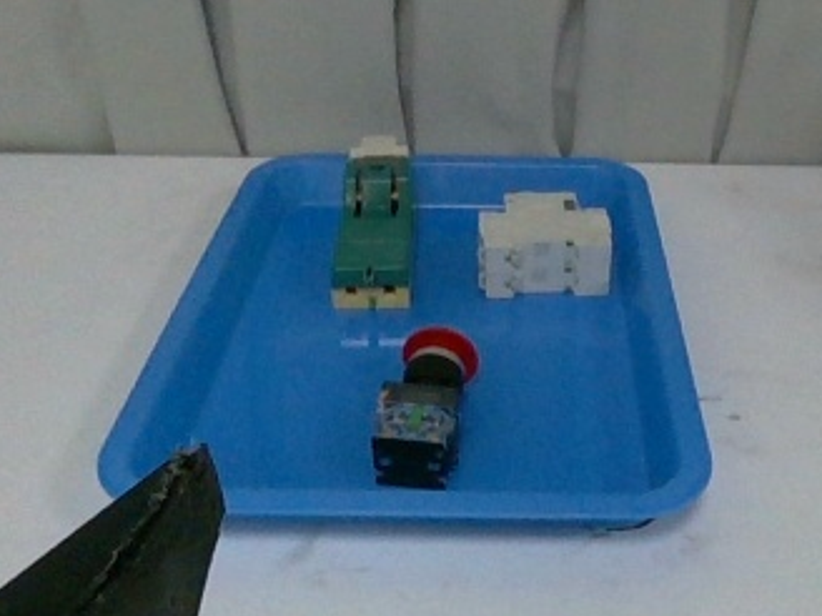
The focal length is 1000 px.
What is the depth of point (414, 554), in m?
0.43
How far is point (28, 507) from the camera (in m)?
0.45
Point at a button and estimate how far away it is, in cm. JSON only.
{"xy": [422, 411], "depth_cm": 46.0}
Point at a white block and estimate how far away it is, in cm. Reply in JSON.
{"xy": [545, 251], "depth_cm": 59.1}
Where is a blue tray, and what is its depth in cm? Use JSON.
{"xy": [231, 364], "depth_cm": 53.6}
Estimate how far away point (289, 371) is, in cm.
53.2
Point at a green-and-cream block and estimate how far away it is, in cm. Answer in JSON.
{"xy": [374, 241], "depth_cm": 60.0}
